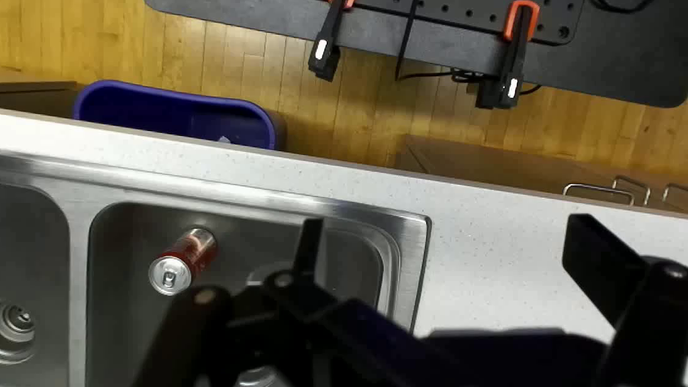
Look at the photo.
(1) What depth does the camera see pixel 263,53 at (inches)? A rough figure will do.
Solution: Pixel 263,53 sits about 51 inches away.
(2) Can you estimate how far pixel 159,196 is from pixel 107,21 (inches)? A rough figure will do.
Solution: Estimated: 41 inches.
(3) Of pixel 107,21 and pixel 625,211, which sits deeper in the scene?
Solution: Pixel 107,21 is farther.
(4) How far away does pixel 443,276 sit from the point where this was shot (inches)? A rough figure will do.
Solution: The camera is 21 inches from pixel 443,276.
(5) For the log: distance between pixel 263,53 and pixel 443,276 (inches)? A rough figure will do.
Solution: Roughly 39 inches in a straight line.
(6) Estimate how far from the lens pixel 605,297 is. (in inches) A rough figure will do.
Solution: Around 5 inches.
